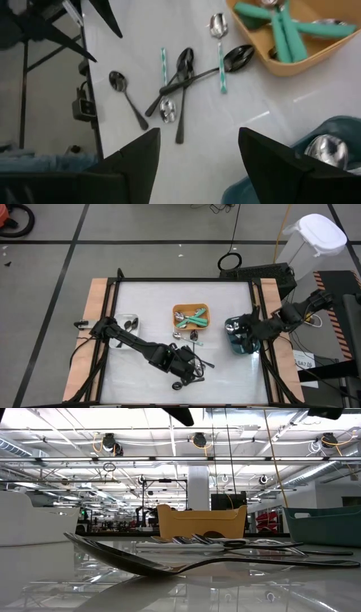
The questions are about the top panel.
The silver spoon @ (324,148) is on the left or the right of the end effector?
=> Easy: right.
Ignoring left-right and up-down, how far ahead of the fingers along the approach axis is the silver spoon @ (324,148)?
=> Something like 11 cm.
